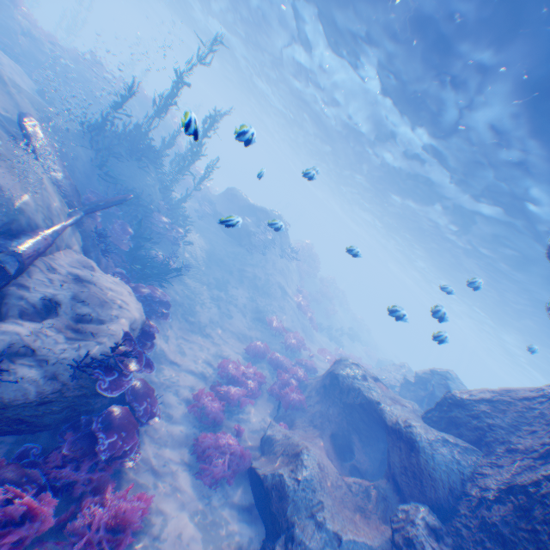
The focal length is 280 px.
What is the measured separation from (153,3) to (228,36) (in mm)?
22964

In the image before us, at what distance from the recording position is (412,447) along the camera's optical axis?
287 inches

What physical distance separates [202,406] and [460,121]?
48.9ft

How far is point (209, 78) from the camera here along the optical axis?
50312 mm

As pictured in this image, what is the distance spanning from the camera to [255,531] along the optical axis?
680 cm

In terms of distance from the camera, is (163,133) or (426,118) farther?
(163,133)

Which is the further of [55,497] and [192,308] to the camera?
[192,308]

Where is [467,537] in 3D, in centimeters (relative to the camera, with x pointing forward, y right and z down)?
(534, 374, 509)

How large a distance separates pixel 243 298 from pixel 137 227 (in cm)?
757

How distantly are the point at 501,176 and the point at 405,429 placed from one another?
11.4 m

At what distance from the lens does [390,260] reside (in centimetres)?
5519

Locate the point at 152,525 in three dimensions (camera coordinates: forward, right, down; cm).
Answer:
(556, -248, 506)

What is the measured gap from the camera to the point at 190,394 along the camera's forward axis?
32.1ft

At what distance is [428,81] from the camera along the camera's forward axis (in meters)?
10.8

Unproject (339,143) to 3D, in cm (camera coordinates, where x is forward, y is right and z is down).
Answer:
(2428, 573, -1157)

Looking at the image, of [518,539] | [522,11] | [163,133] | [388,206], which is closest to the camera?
[518,539]

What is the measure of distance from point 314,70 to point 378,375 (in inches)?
804

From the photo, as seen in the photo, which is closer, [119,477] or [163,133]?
[119,477]

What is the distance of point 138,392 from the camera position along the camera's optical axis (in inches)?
273

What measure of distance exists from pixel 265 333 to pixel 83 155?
1220cm

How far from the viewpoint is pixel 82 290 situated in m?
6.27

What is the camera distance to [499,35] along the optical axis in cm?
759

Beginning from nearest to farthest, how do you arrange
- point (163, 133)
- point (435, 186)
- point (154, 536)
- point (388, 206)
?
point (154, 536) < point (435, 186) < point (163, 133) < point (388, 206)
